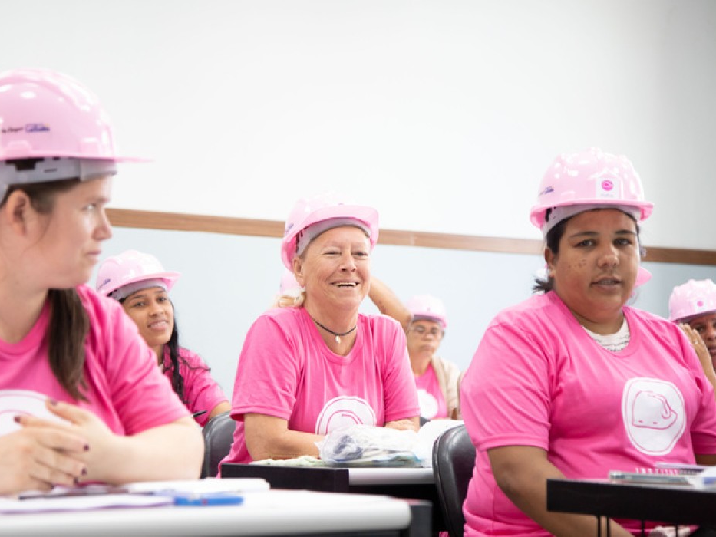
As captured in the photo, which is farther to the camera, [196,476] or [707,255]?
[707,255]

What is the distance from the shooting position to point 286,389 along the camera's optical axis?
3.24 metres

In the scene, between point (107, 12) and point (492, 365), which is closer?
point (492, 365)

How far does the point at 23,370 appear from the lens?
68.0 inches

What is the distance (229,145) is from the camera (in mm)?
6530

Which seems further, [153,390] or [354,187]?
[354,187]

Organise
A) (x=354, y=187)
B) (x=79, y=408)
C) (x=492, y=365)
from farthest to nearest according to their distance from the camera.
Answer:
(x=354, y=187), (x=492, y=365), (x=79, y=408)

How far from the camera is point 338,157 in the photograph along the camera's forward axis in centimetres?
689

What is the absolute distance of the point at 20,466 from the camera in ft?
4.86

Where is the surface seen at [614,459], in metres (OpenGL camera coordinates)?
(0.58, -0.43, -2.35)

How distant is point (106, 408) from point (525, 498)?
96cm

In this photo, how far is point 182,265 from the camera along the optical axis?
20.6 feet

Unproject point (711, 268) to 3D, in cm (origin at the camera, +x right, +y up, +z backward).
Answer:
(274, 0, -802)

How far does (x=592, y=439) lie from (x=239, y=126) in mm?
4584

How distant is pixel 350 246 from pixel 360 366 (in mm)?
415

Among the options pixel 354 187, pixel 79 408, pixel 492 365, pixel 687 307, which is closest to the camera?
pixel 79 408

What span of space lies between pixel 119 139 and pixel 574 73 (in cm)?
352

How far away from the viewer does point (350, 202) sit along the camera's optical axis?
3524 mm

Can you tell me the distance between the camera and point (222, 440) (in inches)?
139

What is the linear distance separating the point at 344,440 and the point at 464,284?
4556mm

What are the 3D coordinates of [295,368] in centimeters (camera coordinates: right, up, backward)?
(-20, -32, -328)

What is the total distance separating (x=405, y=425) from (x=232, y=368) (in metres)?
3.23

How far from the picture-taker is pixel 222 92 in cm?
653
